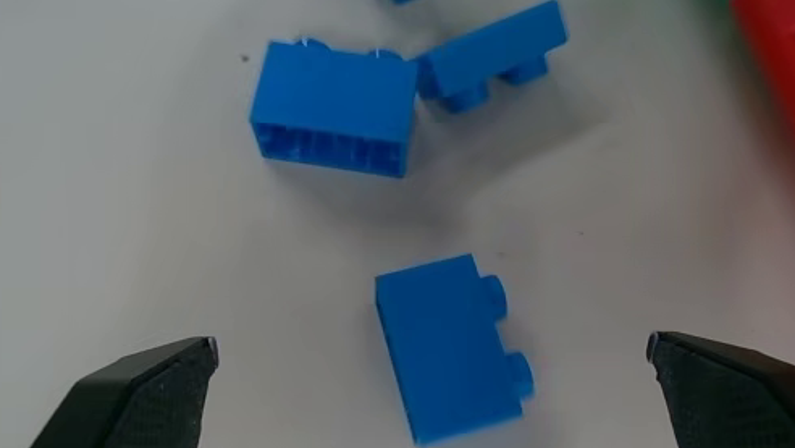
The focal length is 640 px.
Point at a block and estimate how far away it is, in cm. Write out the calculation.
Pixel: (459, 384)
Opposite edges: (430, 264), (479, 427)
Apparent span = √((479 − 430)² + (427 − 264)²) = 170 px
Physical span ≈ 3.3 cm
Distance from the camera = focal length × physical span / apparent span = 640 × 3.3 / 170 = 12.4 cm
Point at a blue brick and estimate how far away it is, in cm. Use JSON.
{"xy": [509, 49], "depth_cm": 14.2}
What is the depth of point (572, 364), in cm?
13.1
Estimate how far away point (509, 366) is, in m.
0.120
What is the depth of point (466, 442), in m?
0.129
